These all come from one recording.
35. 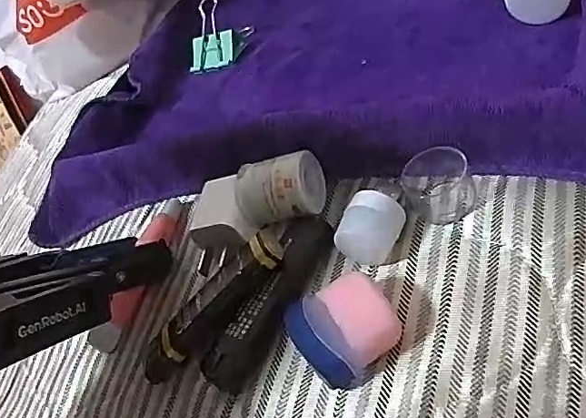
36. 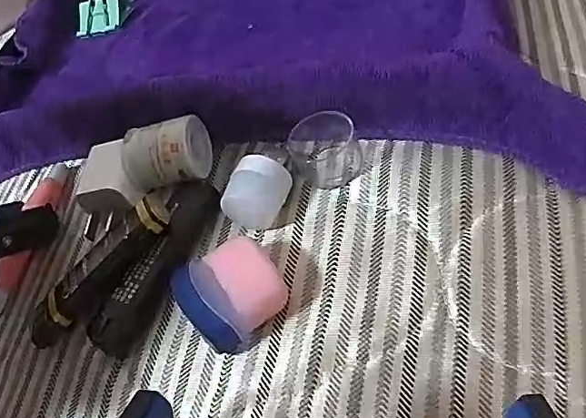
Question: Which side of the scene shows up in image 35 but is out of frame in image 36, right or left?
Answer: left

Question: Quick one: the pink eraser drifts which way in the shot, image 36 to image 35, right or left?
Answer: right

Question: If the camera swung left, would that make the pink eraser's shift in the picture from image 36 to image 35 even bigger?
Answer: yes

